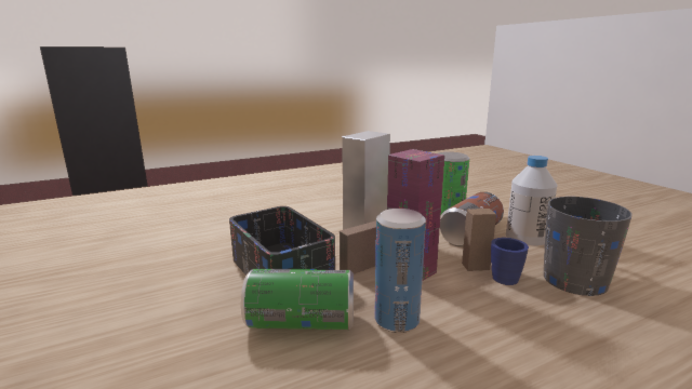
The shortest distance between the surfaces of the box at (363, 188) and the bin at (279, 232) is 3.1 in.
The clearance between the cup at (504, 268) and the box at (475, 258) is 0.2 in.
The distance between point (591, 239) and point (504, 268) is 4.4 in.
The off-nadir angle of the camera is 72°.
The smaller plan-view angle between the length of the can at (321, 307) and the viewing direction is 88°.
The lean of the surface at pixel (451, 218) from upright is 0°.
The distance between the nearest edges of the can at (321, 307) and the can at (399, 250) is 1.0 in.
